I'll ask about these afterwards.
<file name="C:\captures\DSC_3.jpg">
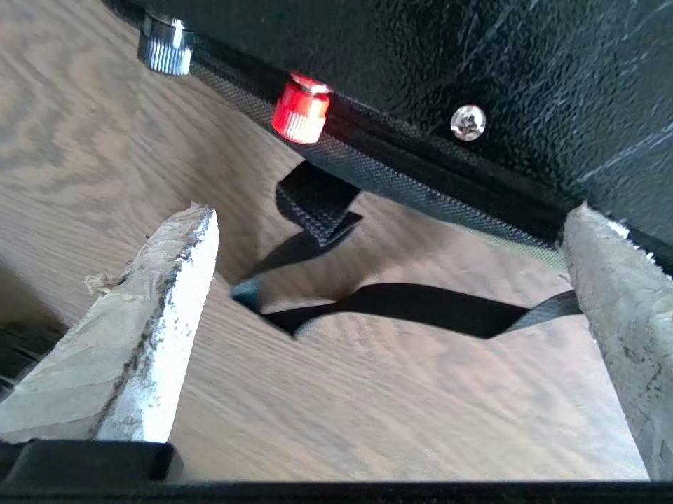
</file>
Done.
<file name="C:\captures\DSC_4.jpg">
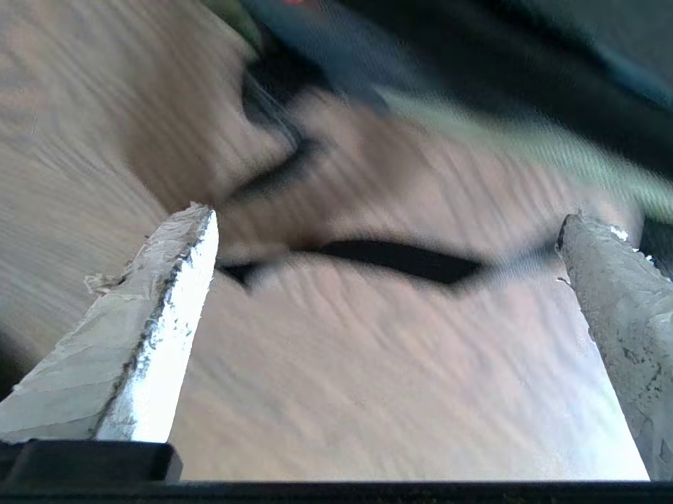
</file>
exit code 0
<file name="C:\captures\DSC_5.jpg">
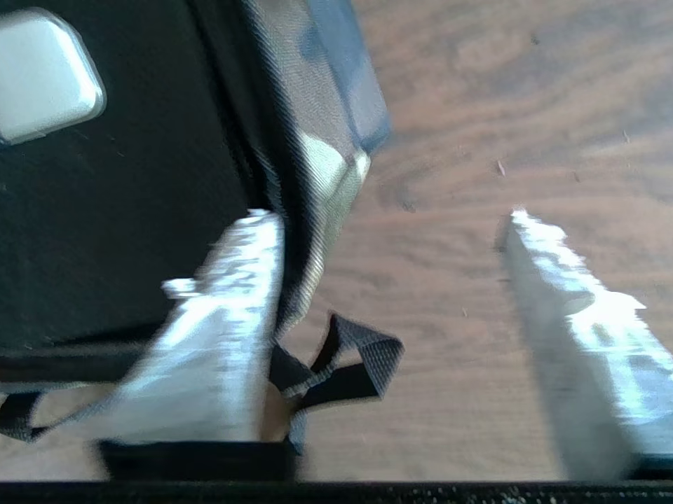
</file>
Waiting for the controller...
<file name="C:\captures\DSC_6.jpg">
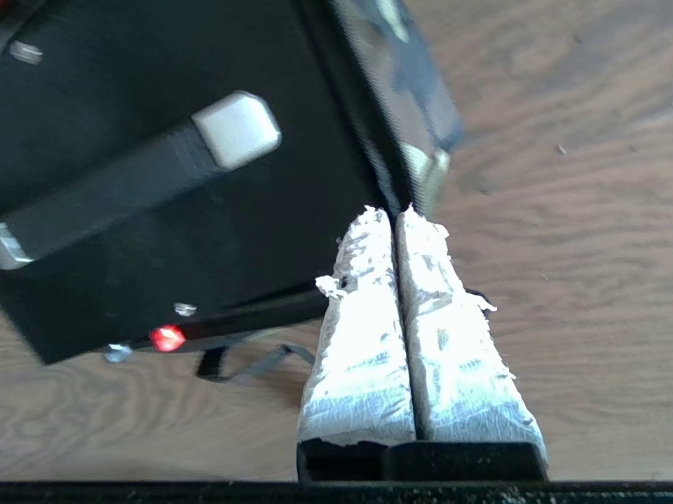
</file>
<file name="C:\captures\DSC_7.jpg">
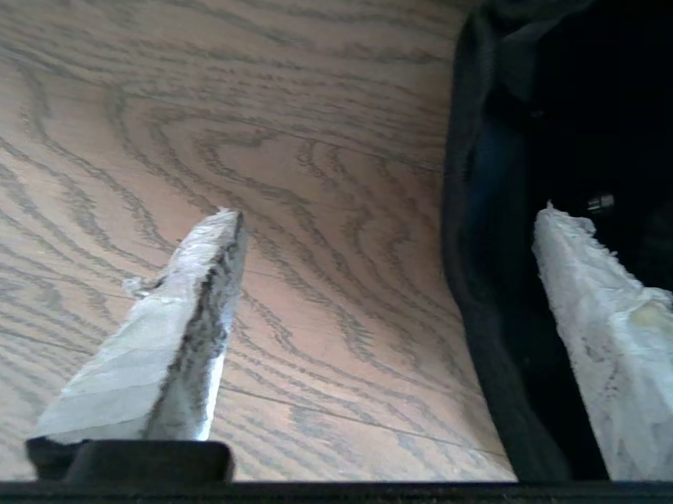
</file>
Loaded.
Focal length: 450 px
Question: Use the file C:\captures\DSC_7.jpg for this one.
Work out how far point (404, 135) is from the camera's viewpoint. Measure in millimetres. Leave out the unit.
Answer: 191

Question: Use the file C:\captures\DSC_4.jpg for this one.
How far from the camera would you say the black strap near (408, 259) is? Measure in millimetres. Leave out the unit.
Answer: 286

